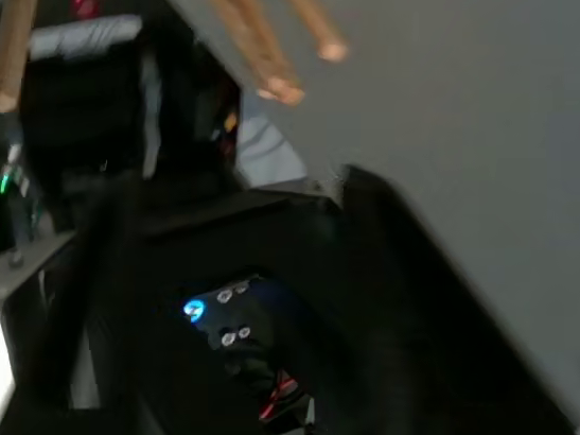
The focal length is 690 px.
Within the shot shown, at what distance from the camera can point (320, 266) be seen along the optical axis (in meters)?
0.410

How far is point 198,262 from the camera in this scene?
39.8 cm

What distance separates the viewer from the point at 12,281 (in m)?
0.384

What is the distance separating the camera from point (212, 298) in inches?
15.68
